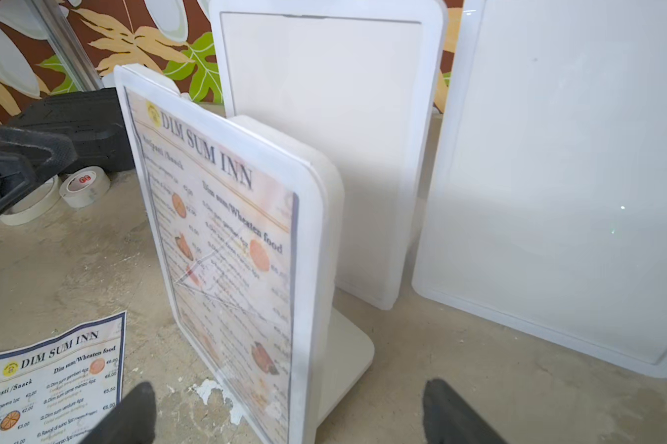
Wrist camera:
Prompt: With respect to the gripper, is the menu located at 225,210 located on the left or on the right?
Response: left

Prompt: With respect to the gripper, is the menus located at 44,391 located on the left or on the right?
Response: left

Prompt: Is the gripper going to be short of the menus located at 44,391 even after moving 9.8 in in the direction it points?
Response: no

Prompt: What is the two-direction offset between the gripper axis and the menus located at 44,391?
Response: 221 mm left, 182 mm down

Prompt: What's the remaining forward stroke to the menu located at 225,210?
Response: roughly 73 mm

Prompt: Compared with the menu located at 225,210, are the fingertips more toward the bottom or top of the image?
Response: bottom

